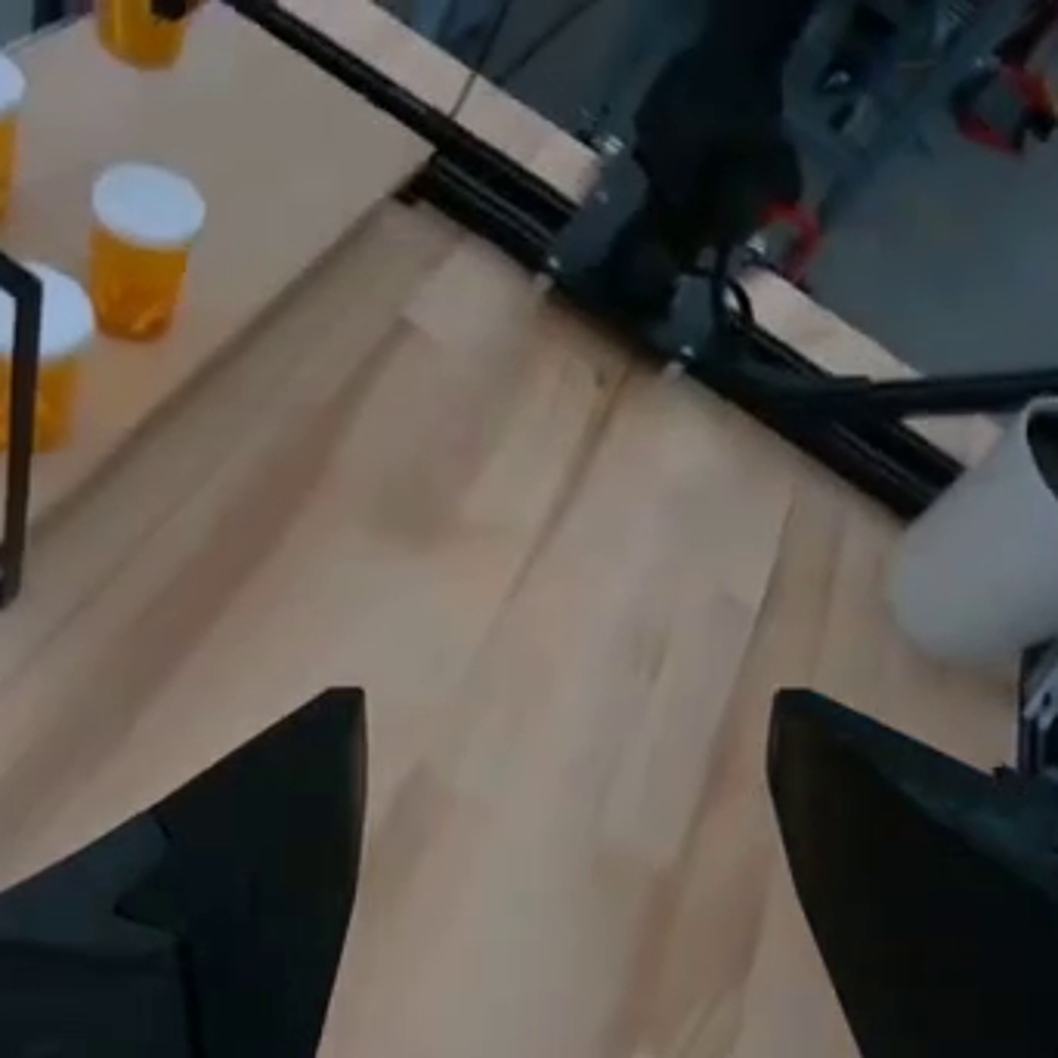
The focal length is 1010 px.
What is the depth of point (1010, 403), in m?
0.632
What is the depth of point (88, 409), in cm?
43.3
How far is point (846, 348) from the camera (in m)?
0.795
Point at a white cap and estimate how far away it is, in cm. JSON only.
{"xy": [150, 205], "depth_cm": 41.9}
